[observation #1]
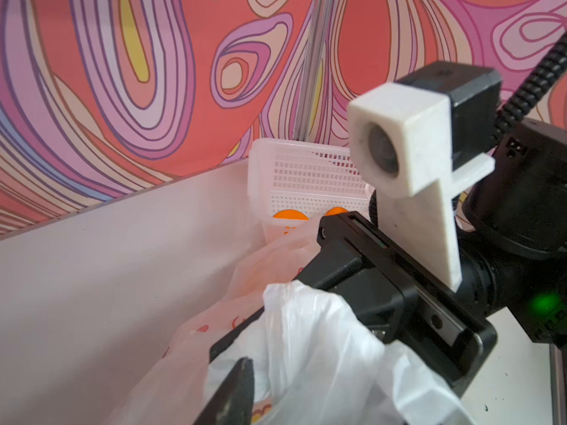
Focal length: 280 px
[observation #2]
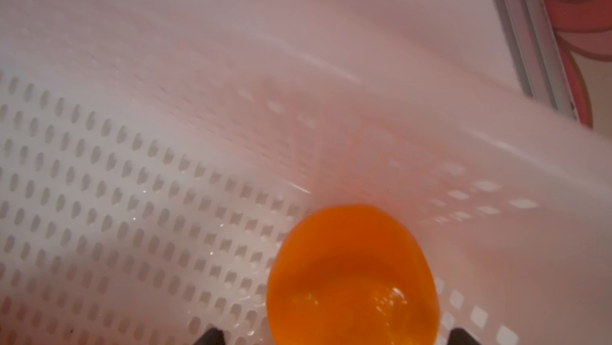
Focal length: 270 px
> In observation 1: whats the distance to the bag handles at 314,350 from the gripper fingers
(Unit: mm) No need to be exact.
9 mm.
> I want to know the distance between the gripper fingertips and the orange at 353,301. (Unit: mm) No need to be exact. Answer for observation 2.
15 mm.
